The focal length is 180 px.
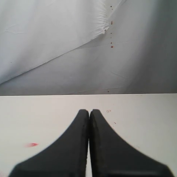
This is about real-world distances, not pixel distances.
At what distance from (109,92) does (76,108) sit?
43.3 cm

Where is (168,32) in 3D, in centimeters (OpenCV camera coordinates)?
(39.2, -27.6, 89.9)

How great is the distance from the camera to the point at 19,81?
0.980 m

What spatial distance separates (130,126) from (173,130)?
4.38 inches

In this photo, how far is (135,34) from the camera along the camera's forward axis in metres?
0.901

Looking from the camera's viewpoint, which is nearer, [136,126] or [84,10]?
[136,126]

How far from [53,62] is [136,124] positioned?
577 millimetres

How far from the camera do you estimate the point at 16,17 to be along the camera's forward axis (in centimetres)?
84.5

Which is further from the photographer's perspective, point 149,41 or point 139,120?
point 149,41

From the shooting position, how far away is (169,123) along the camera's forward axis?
533 mm

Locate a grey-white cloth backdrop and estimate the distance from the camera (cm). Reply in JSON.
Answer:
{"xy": [80, 48], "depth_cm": 92.0}

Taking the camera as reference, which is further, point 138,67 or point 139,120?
point 138,67

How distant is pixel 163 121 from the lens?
54.0 centimetres

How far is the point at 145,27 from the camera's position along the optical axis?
0.889 m

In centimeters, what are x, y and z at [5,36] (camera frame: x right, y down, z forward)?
(-40.4, -25.6, 87.8)

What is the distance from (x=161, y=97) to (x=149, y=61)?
0.322m

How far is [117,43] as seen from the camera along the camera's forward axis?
3.008ft

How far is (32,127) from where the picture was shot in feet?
1.723
